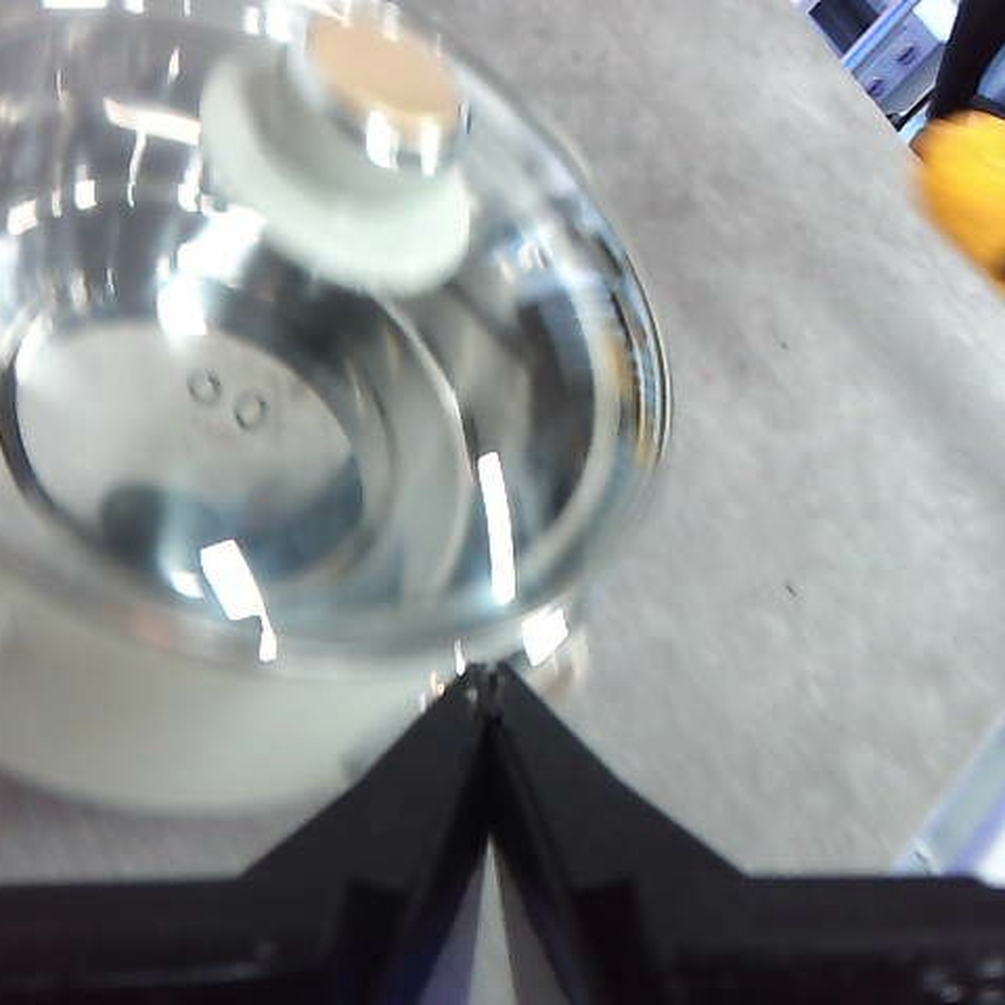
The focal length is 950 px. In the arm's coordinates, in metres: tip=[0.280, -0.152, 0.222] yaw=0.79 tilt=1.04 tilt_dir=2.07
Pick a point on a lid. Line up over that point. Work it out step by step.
Lid: at (252, 315)
Spot straight below the gripper: (178, 955)
Error right in the image: about -0.022 m, after correcting for the viewing angle (in raw pixels, the point is right of the landing spot)
Error up in the image: about 0.220 m
Image right, in the arm's axes = (cos(yaw), sin(yaw)) = (cos(0.79), sin(0.79)) = (0.704, 0.710)
Image up, in the arm's axes = (-sin(yaw), cos(yaw)) = (-0.710, 0.704)
Move = error right * image right + error up * image up = -0.022 * (0.704, 0.710) + 0.220 * (-0.710, 0.704) = (-0.172, 0.139) m
New position = tip + move = (0.280, -0.152) + (-0.172, 0.139) = (0.108, -0.013) m
Length of the move = sqrt((-0.172)^2 + 0.139^2) = 0.221 m
Already lined up (within 0.02 m)? 0.221 >= 0.02, so no
